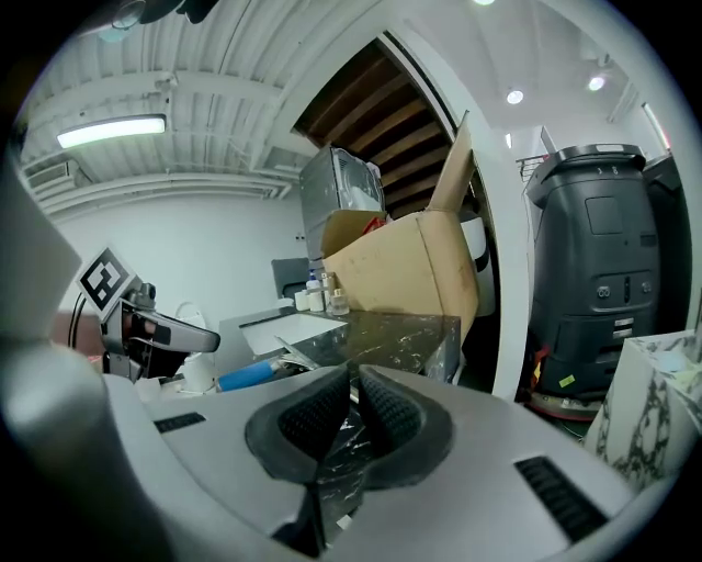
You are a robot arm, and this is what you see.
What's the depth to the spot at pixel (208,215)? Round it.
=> 74 inches
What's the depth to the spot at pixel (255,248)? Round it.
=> 92 inches
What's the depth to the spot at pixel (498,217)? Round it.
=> 17 inches
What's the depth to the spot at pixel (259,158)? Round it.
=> 65 inches
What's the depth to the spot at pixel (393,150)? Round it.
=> 62 inches
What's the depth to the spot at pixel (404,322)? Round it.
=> 17 inches
